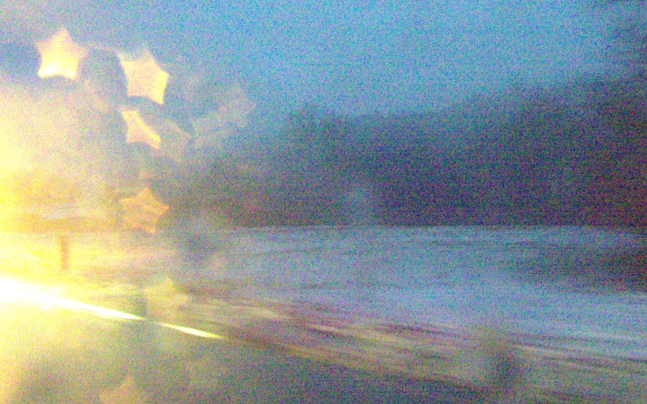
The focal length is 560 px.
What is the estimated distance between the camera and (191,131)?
120 inches

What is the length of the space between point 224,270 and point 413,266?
23.3ft

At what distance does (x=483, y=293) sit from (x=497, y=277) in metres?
4.44

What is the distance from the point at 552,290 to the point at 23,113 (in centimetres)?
1092

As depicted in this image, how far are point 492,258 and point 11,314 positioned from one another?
1602 cm

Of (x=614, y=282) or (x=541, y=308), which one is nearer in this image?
(x=541, y=308)

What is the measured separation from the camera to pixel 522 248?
85.1 feet

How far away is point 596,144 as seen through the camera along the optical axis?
40.7ft

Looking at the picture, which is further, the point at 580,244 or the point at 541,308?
the point at 580,244

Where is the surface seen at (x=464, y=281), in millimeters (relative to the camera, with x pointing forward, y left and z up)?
(14720, -3868, -2093)

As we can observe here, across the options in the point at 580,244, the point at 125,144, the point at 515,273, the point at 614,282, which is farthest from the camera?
the point at 580,244

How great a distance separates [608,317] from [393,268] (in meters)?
12.5

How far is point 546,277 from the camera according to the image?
1452 centimetres

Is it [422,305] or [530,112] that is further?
[530,112]

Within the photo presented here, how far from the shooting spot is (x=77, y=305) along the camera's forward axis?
38.9ft

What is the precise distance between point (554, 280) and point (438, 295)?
459 centimetres

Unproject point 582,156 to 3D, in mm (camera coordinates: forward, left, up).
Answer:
(12870, -6314, 1090)

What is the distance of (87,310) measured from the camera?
37.3 ft

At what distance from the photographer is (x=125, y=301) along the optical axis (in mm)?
11580

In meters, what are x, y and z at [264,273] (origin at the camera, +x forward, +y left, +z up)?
(19.25, 1.92, -2.37)

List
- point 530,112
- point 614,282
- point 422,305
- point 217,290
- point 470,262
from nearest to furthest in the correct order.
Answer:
1. point 422,305
2. point 217,290
3. point 614,282
4. point 470,262
5. point 530,112

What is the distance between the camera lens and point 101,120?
9.99 ft

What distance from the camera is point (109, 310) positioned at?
10.8 meters
